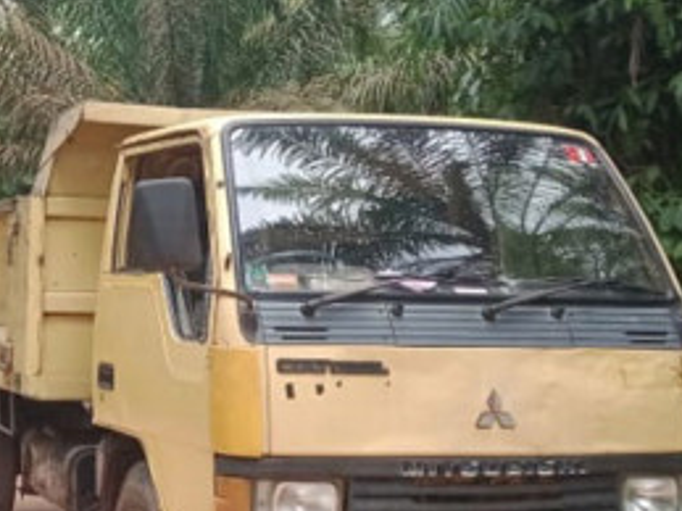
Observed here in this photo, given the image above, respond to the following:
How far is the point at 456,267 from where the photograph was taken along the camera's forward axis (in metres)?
5.86

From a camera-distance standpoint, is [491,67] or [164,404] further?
[491,67]

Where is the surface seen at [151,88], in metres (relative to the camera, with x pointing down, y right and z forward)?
(-1.69, -1.91, 15.60)

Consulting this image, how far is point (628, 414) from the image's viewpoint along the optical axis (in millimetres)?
5656

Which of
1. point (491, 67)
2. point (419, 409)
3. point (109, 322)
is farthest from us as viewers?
point (491, 67)

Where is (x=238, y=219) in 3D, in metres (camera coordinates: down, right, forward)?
(-0.13, -0.37, 5.67)

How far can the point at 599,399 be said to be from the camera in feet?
18.4

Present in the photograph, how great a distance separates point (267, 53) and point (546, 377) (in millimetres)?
10900

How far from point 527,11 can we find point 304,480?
4.55 metres

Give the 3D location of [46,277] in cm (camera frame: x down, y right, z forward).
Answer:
(11, -138, 721)

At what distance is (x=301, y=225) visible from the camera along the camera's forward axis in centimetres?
577

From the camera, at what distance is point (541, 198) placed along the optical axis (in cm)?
622

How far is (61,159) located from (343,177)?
6.28ft

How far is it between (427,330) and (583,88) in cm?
425

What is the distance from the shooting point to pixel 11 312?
7473 mm

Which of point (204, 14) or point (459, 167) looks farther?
point (204, 14)

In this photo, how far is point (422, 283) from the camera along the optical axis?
223 inches

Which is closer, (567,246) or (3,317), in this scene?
(567,246)

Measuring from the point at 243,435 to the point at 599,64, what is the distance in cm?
486

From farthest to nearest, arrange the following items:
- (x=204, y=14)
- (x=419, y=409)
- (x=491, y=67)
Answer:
(x=204, y=14) → (x=491, y=67) → (x=419, y=409)

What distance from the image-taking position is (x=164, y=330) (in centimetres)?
589

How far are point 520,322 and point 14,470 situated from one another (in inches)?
180

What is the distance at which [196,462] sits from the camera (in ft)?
18.0
